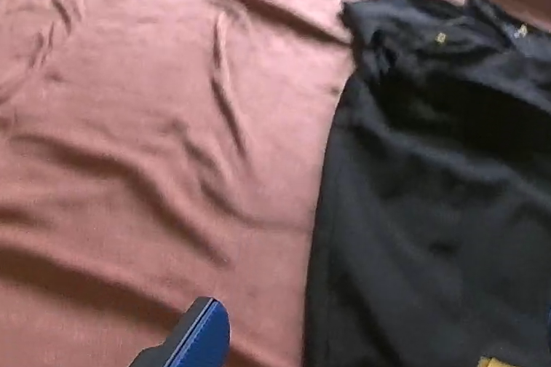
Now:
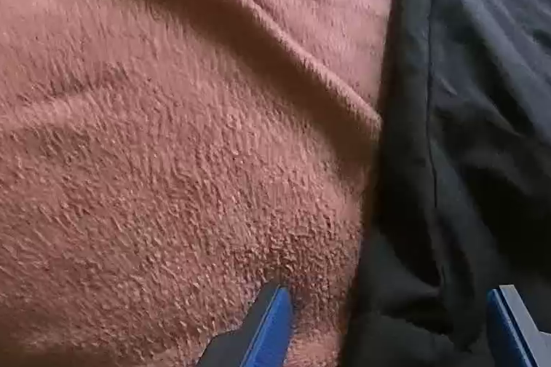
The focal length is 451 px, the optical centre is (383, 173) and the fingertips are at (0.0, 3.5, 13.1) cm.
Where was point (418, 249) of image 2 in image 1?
out of view
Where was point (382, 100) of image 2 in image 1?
[304, 356]
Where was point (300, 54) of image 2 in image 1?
[243, 347]
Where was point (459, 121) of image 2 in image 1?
out of view
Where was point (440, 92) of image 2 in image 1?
[334, 356]
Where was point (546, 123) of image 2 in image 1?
[416, 354]
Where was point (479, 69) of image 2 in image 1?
[364, 324]
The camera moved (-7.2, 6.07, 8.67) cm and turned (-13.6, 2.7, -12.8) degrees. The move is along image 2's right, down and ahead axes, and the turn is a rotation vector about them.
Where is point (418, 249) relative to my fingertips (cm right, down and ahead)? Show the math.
Match in image 1: out of view, so can't triangulate
Estimated depth ≈ 12.7 cm
Right of the camera = (x - centre x) × depth / focal length = (418 - 383) × 12.7 / 451 = 1.0 cm
Down from the camera = (y - centre y) × depth / focal length = (249 - 173) × 12.7 / 451 = 2.1 cm
From the fingertips = (right, down, depth) - fingertips = (1.0, 2.1, 12.7) - (0.0, 3.5, 13.1) = (1.0, -1.4, -0.4) cm
Between the fingers? maybe
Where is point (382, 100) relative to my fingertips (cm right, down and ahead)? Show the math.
Match in image 1: (304, 356)
Lens distortion: too large to triangulate
Estimated depth ≈ 16.4 cm
Right of the camera = (x - centre x) × depth / focal length = (382 - 383) × 16.4 / 451 = 0.0 cm
Down from the camera = (y - centre y) × depth / focal length = (100 - 173) × 16.4 / 451 = -2.7 cm
From the fingertips = (right, down, depth) - fingertips = (0.0, -2.7, 16.4) - (0.0, 3.5, 13.1) = (0.0, -6.2, 3.3) cm
Between the fingers? no
